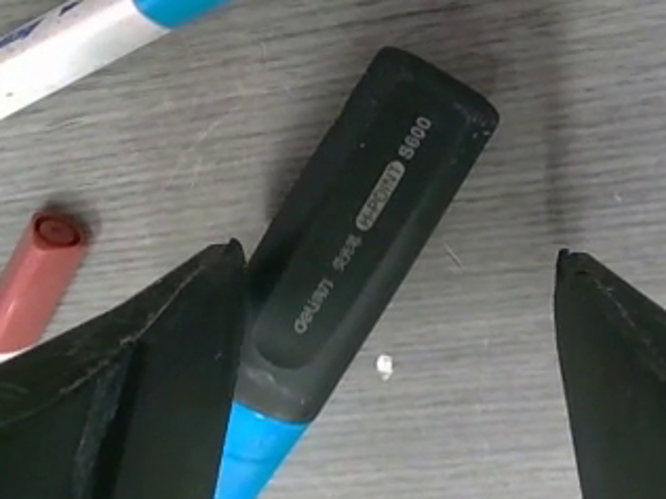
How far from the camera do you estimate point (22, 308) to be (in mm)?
174

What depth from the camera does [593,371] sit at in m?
0.123

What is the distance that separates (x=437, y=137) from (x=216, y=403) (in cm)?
5.6

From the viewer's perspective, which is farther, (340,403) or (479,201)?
(340,403)

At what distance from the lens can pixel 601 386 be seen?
0.119m

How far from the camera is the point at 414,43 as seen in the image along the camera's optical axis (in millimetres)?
142

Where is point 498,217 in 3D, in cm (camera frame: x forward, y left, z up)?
(15.4, -3.1, 0.6)

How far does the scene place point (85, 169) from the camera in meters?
0.167

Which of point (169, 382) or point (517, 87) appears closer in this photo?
point (169, 382)

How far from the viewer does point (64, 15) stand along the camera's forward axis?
0.144 m

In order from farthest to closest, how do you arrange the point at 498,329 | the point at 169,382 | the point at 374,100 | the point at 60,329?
the point at 60,329 > the point at 498,329 > the point at 374,100 > the point at 169,382

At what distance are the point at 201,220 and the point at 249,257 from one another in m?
0.012

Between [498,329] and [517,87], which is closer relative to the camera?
[517,87]

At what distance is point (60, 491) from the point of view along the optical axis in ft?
0.261

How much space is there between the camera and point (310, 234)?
0.485 feet

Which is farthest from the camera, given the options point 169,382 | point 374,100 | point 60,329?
point 60,329

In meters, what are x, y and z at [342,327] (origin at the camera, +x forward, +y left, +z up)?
(0.155, -0.002, -0.014)

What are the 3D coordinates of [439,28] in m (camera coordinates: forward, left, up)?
(0.140, -0.019, 0.038)

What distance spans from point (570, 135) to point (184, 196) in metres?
0.075

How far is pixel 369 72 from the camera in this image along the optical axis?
139 mm

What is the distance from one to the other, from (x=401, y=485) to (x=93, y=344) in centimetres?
10.3

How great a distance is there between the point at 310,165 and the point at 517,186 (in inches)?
1.50
